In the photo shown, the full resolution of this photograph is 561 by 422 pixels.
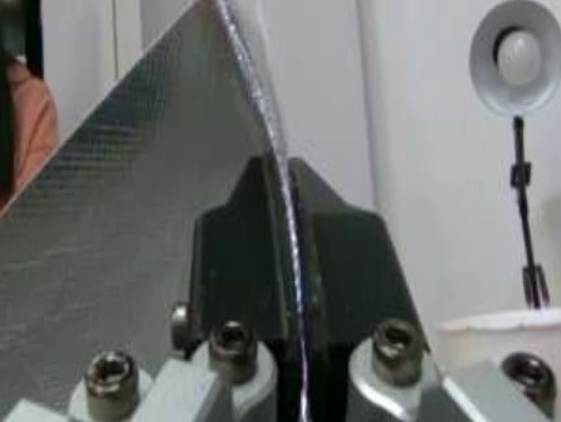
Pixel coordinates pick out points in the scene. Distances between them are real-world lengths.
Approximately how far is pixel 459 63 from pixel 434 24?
10.8cm

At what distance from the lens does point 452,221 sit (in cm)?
145.3

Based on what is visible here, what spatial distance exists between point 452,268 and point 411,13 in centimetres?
47.3

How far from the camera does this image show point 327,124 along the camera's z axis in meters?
1.634

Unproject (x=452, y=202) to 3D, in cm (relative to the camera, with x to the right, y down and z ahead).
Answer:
(39.1, -1.5, 144.9)

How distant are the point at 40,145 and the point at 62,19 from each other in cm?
42.8

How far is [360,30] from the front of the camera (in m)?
1.723

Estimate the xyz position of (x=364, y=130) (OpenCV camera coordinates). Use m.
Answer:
(0.225, -0.163, 1.691)

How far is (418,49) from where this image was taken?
4.997 feet

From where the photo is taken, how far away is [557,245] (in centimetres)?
119.3

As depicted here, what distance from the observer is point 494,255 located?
1346 millimetres

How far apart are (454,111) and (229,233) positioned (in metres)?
1.379

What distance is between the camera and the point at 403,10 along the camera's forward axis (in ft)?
5.135

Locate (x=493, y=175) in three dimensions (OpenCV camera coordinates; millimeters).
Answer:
(445, -56, 1331)

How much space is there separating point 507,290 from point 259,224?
1297mm

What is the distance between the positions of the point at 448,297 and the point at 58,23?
1058 millimetres

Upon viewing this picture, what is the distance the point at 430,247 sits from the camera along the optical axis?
1528 millimetres

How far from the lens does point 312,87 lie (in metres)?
1.616
